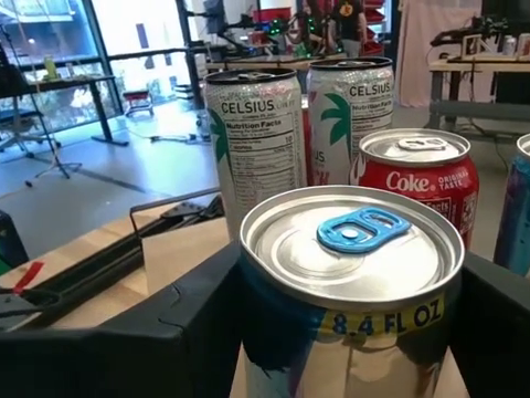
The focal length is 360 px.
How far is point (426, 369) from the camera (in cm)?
7.8
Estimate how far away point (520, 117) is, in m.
2.419
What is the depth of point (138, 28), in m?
4.140
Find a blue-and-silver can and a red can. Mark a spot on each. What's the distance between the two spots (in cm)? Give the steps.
Blue-and-silver can: pixel (352, 260), depth: about 8.0 cm
Red can: pixel (413, 164), depth: about 16.2 cm
Gap across the image: about 4.6 cm
Depth gap = 16.2 - 8.0 = 8.2 cm
Distance = sqrt(gap across the image^2 + depth gap^2) = sqrt(4.6^2 + 8.2^2) = 9.4 cm
